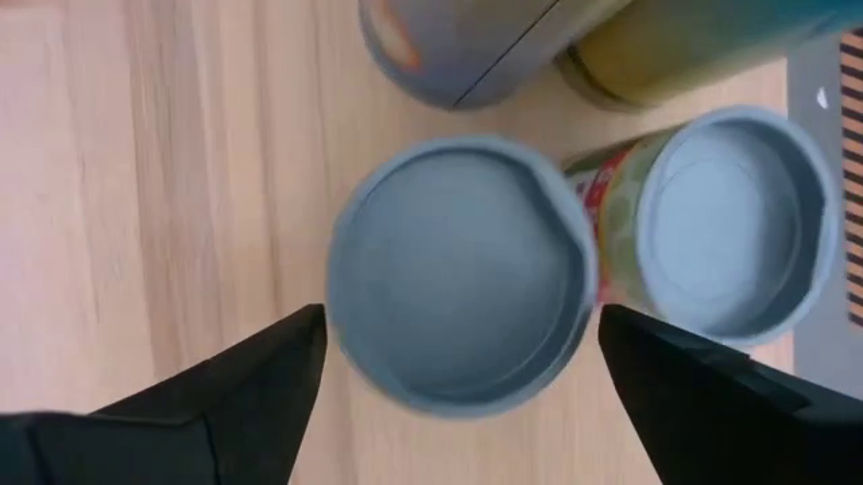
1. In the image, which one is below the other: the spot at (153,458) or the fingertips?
In the image, the spot at (153,458) is below the fingertips.
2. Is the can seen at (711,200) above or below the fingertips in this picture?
The can seen at (711,200) appears above the fingertips in the picture.
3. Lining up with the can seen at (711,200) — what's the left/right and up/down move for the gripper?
66 millimetres right and 26 millimetres up, then it's aligned.
